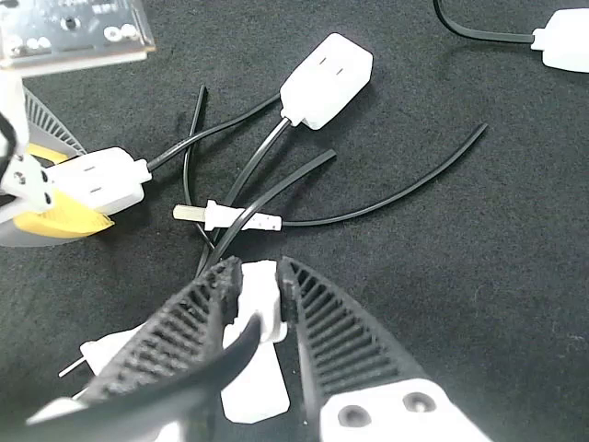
Determine whether point (248, 190) is positioned at a distance of less than 0.4 m from the camera.
A. No
B. Yes
B
Determine whether point (248, 83) is positioned at a distance of less than 0.13 m from the camera.
A. Yes
B. No
B
Determine whether point (244, 227) is positioned at a distance of less than 0.089 m from the camera.
A. Yes
B. No
B
Determine whether point (171, 186) is positioned at a distance of less than 0.48 m from the camera.
A. No
B. Yes
B
Determine whether point (496, 373) is positioned at a distance of less than 0.09 m from the camera.
A. Yes
B. No
B
Determine whether point (453, 89) is positioned at a distance of less than 0.1 m from the camera.
A. No
B. Yes
A
In this picture, how far from the camera is point (346, 257)?
A. 0.210 m
B. 0.457 m
A
Could you work out the distance between point (171, 186) and point (248, 190)?
A. 0.043 m
B. 0.025 m
C. 0.074 m
A
